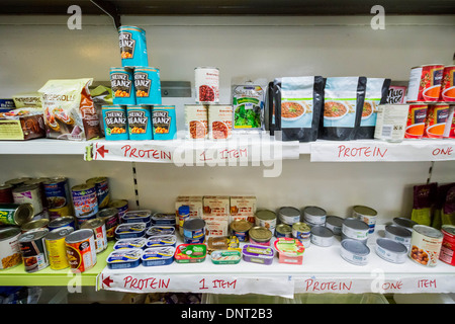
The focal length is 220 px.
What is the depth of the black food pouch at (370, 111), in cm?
93.1
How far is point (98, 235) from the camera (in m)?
1.022
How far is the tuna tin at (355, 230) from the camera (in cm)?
109.0
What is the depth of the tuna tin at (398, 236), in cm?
110.8
